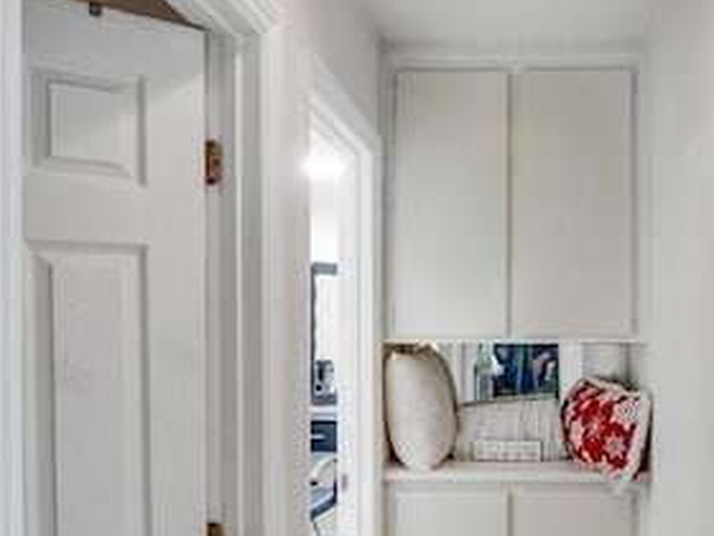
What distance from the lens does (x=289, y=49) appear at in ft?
5.79

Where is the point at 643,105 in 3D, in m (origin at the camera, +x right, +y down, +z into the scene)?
(1.03, -0.58, 2.72)

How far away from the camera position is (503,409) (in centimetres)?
292

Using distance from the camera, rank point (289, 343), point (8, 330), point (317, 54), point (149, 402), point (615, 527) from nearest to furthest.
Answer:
1. point (8, 330)
2. point (149, 402)
3. point (289, 343)
4. point (317, 54)
5. point (615, 527)

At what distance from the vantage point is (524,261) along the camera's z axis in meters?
2.80

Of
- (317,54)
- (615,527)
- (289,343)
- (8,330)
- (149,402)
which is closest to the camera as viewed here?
(8,330)

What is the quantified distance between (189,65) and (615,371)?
2.04 m

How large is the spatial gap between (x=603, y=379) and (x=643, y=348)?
0.28 meters

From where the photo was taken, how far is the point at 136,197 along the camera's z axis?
4.82 ft

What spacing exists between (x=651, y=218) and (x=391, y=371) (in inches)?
41.9

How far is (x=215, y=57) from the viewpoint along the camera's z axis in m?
1.58

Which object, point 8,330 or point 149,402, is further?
point 149,402

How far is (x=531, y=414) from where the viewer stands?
2.90 metres

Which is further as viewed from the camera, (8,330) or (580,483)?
(580,483)

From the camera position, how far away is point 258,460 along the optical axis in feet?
4.96

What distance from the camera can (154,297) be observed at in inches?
57.8

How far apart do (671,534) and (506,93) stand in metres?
1.63

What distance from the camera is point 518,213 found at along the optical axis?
2817mm

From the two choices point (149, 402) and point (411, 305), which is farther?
point (411, 305)

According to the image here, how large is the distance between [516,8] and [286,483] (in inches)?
65.5

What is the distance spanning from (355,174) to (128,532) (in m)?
1.66

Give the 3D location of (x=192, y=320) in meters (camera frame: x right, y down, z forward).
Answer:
(-0.30, 0.10, 1.51)

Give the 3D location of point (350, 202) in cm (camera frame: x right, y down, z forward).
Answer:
(-1, -22, 280)
